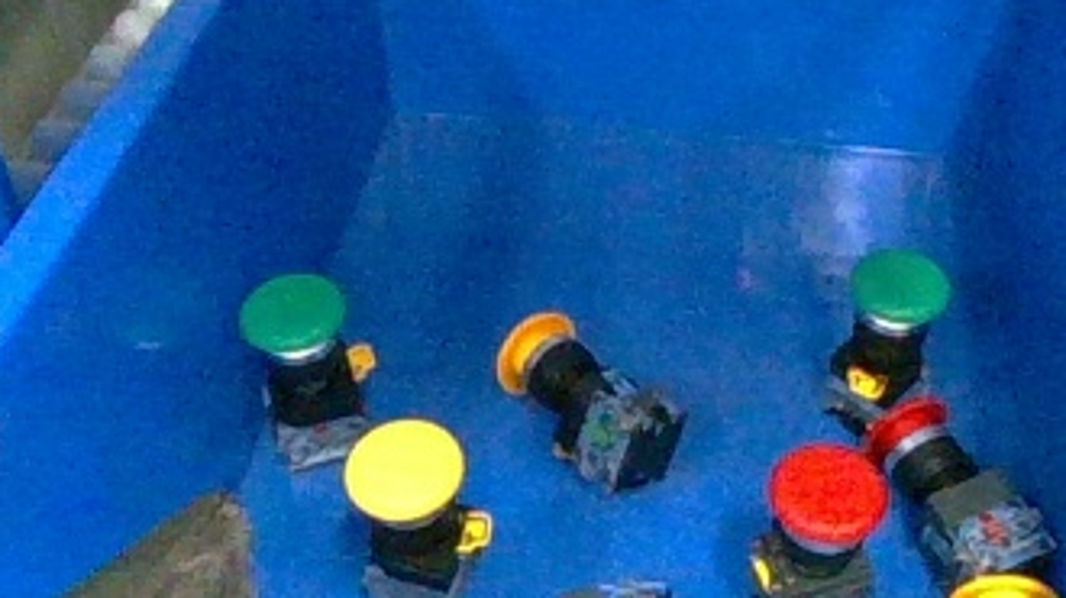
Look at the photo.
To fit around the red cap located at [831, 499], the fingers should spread 3.8 cm.
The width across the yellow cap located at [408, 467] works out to 4.0 cm.
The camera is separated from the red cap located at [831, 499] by 42.8 cm.
